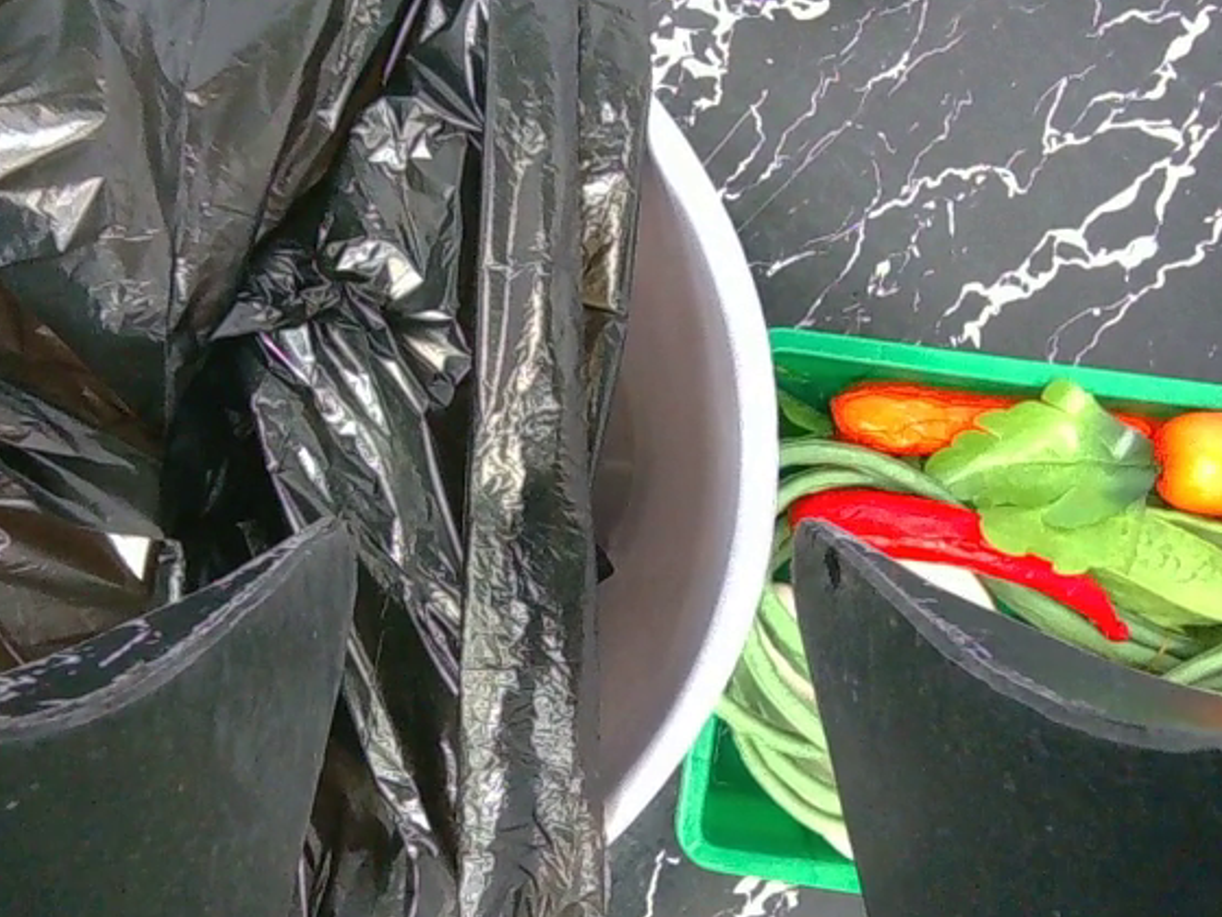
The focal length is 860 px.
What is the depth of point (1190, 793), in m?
0.052
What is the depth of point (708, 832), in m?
0.388
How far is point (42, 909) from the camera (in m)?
0.065
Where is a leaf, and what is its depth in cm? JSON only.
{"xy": [1055, 455], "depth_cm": 38.1}
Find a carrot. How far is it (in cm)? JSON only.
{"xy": [887, 415], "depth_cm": 39.5}
